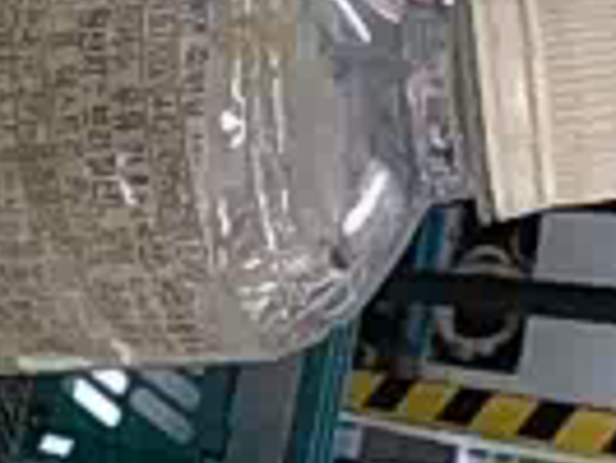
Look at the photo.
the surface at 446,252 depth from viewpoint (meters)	2.30
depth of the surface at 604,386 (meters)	2.04
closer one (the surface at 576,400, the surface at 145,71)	surface at 145,71
